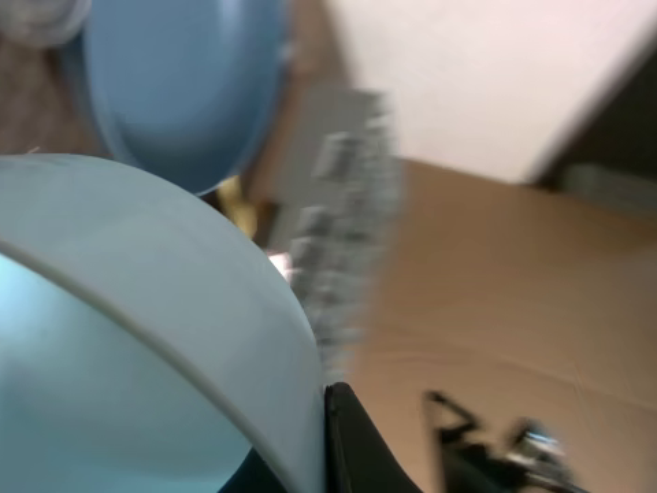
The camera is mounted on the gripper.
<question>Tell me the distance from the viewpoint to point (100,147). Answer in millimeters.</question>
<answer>approx. 274 mm</answer>
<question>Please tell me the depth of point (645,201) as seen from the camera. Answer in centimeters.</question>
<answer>approx. 104.6 cm</answer>
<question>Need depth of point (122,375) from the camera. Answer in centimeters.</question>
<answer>approx. 13.2 cm</answer>
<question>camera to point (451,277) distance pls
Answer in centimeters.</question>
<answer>approx. 110.0 cm</answer>
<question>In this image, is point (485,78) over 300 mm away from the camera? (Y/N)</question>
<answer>Y</answer>
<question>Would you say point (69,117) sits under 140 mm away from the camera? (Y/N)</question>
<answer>N</answer>
